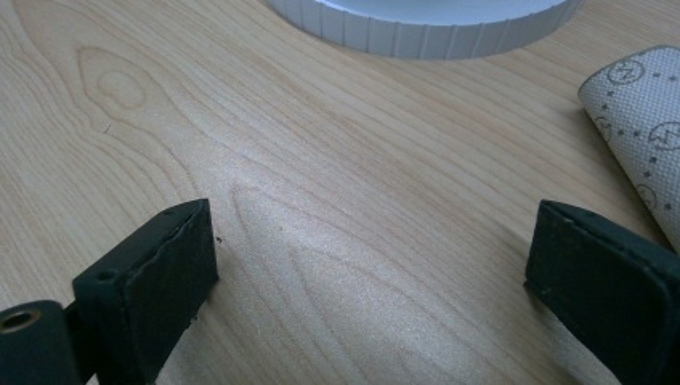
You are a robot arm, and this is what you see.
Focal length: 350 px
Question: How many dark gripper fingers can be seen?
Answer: There are two dark gripper fingers.

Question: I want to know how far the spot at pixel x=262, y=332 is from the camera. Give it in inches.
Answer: The depth is 3.6in.

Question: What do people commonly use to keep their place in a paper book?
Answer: A bookmark

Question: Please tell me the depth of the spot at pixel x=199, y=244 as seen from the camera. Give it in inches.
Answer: Close to 3.0in.

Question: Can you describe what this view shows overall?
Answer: The view looks down at a light wood-grain surface, with two dark gripper fingers reaching in from the lower corners. A pale round object with a ridged rim is partly visible at the top. At the right edge there is a light grey textured item printed with dark dots and circled symbols.

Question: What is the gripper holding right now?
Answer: Nothing; it's empty

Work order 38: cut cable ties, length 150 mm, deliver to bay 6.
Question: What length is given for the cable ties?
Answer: 150 mm

